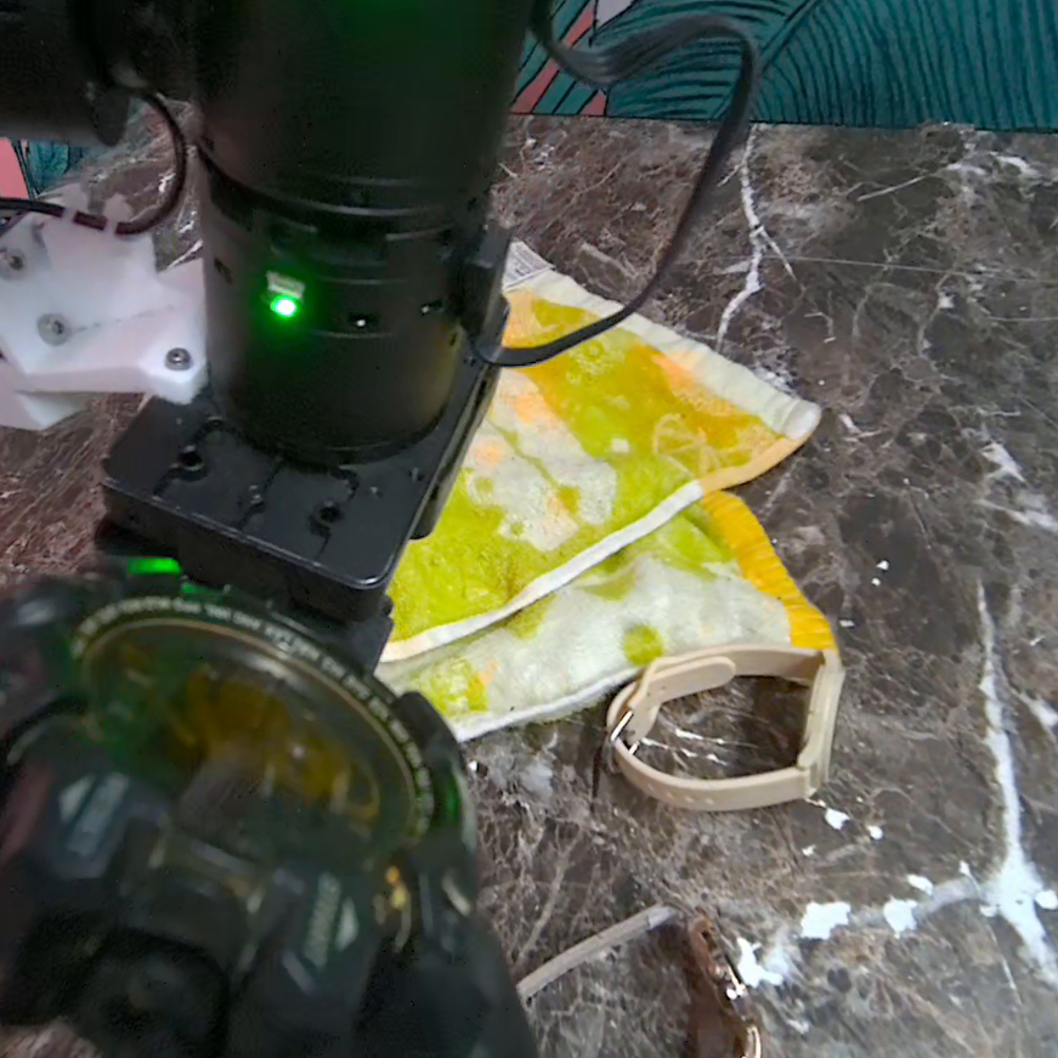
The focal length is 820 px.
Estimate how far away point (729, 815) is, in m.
0.25
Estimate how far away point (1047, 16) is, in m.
0.49
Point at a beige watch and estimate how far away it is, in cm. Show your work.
Location: (705, 669)
Endpoints: (724, 646), (724, 809)
Apparent size = 809 - 646 = 163 px
Real size: about 5.0 cm
Distance = focal length * real size / apparent size = 820 * 5.0 / 163 = 25.2 cm
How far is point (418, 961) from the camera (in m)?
0.07
